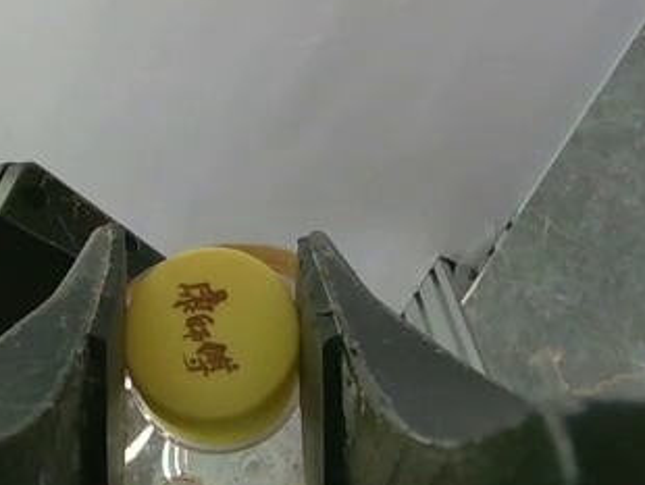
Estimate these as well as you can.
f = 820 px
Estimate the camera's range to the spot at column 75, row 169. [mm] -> Somewhere near 742 millimetres.
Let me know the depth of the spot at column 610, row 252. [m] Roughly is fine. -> Close to 0.58 metres.
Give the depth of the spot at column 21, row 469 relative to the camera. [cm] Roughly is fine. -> About 7 centimetres from the camera.
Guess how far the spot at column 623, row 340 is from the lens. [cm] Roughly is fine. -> About 54 centimetres.
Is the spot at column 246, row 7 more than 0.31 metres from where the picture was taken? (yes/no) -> Yes
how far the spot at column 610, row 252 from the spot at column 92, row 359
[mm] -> Just about 530 millimetres.
